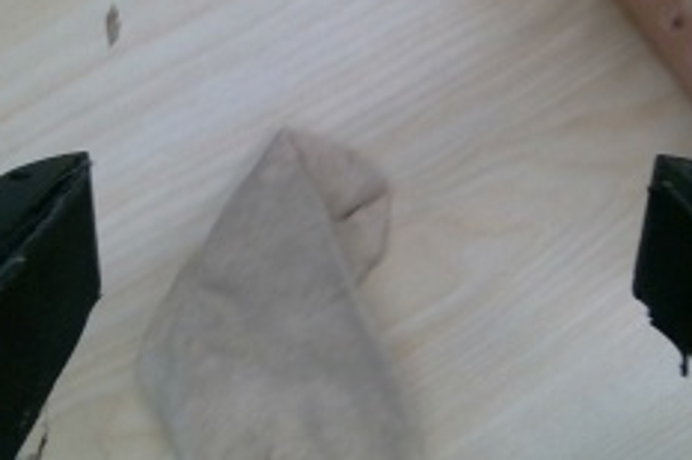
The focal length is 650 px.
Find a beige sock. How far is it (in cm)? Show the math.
Pixel: (268, 381)
Opposite edges: (145, 341), (364, 317)
Size in pixels = √((364 - 145)² + (341 - 317)²) = 220 px
True size ≈ 7.8 cm
Distance from the camera = focal length · true size / size in pixels = 650 · 7.8 / 220 = 23.0 cm
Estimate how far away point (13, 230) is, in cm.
7.3
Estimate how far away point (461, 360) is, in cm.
22.1
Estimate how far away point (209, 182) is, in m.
0.238
